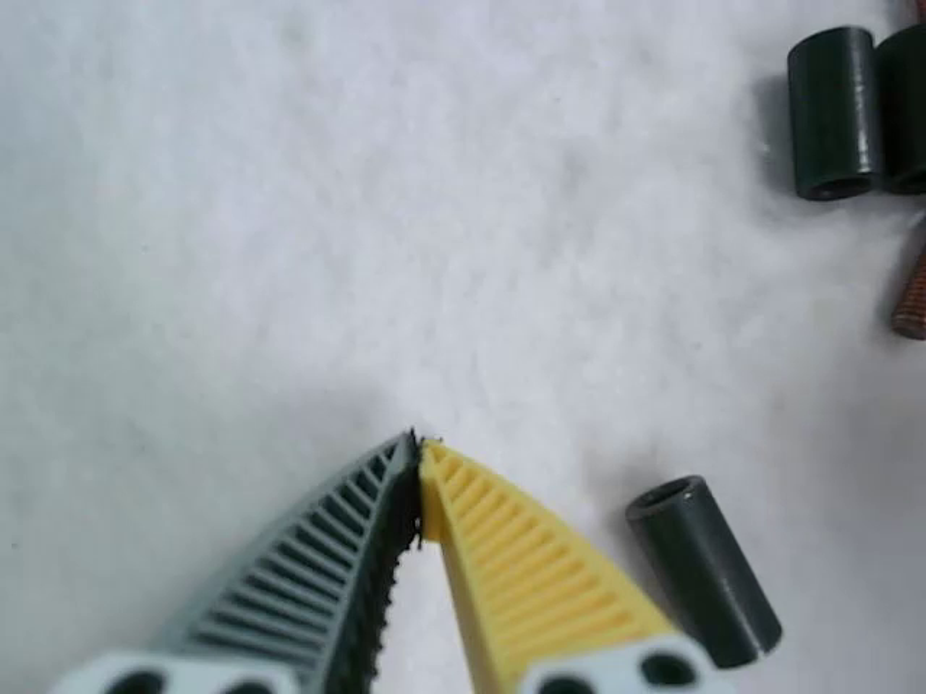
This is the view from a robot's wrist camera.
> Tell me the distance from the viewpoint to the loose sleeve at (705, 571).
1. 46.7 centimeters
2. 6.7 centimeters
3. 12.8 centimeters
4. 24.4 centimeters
3. 12.8 centimeters
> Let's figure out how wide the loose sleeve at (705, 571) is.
1.7 centimeters
